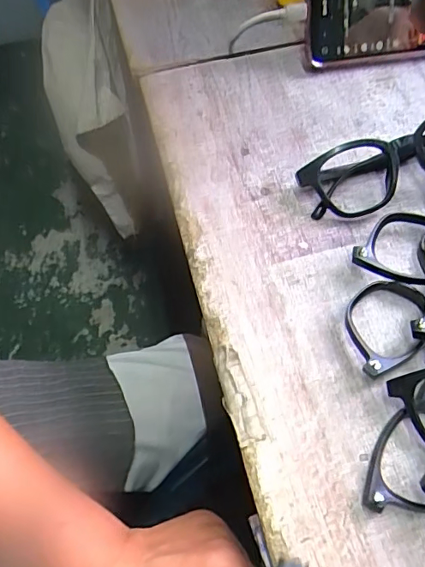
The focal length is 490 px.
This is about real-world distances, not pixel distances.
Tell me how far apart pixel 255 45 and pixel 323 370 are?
27.8 cm

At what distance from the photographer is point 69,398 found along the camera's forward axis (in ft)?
1.46

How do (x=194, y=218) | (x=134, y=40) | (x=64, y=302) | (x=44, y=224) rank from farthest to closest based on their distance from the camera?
(x=44, y=224) → (x=64, y=302) → (x=134, y=40) → (x=194, y=218)

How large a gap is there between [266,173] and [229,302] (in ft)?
0.33

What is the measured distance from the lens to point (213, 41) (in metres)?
0.41

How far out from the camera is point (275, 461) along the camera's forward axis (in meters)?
0.26

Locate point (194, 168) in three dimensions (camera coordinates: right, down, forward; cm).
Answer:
(-1.2, -8.1, 35.0)

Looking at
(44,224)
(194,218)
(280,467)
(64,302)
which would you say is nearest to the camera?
(280,467)

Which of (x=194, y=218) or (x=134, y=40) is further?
(x=134, y=40)

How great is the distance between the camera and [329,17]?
365 millimetres

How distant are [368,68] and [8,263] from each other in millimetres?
1004

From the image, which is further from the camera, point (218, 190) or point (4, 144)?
point (4, 144)

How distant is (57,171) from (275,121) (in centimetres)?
103.4

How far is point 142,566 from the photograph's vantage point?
26.2 cm

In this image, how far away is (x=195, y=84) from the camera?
38.6cm

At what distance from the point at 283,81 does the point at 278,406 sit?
0.26 metres

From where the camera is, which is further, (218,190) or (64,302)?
(64,302)

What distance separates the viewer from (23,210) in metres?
1.29

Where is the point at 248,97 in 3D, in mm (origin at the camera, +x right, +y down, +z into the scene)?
(28, -142, 378)

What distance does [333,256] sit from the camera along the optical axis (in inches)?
12.30

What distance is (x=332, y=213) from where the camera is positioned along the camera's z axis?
32.6 cm

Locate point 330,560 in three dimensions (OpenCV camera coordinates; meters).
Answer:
(0.058, 0.136, 0.238)

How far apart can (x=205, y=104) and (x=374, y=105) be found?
0.13m
